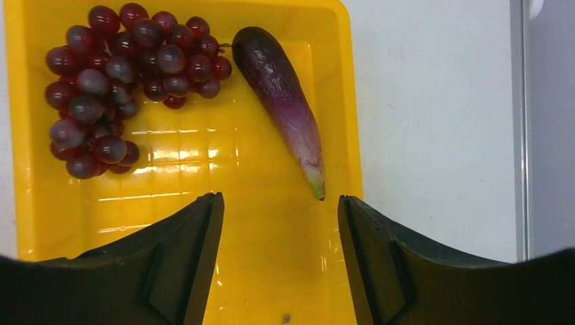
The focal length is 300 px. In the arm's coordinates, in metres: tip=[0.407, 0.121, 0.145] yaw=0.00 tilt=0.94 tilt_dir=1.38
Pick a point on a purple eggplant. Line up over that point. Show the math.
Purple eggplant: pixel (262, 62)
Spot straight below the gripper: (246, 187)
Error right in the picture ≈ 0.008 m
Error up in the picture ≈ 0.108 m
Picture right, in the arm's axes = (cos(yaw), sin(yaw)) = (cos(0.00), sin(0.00)) = (1.000, 0.000)
Picture up, in the arm's axes = (-sin(yaw), cos(yaw)) = (0.000, 1.000)
Move = error right × picture right + error up × picture up = 0.008 × (1.000, 0.000) + 0.108 × (0.000, 1.000) = (0.008, 0.108) m
Goal = tip + move = (0.407, 0.121) + (0.008, 0.108) = (0.415, 0.229) m
Distance to move = √(0.008² + 0.108²) = 0.108 m
Lined up before moving (within 0.02 m)? 0.108 ≥ 0.02, so no
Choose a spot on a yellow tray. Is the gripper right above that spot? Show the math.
Yellow tray: pixel (214, 149)
Spot straight below the gripper: (246, 187)
Error right in the picture ≈ -0.031 m
Error up in the picture ≈ 0.036 m
Picture right, in the arm's axes = (cos(yaw), sin(yaw)) = (cos(0.00), sin(0.00)) = (1.000, 0.000)
Picture up, in the arm's axes = (-sin(yaw), cos(yaw)) = (0.000, 1.000)
Move = error right × picture right + error up × picture up = -0.031 × (1.000, 0.000) + 0.036 × (0.000, 1.000) = (-0.031, 0.036) m
Goal = tip + move = (0.407, 0.121) + (-0.031, 0.036) = (0.376, 0.157) m
Distance to move = √((-0.031)² + 0.036²) = 0.048 m
Lined up (within 0.02 m)? 0.048 ≥ 0.02, so no
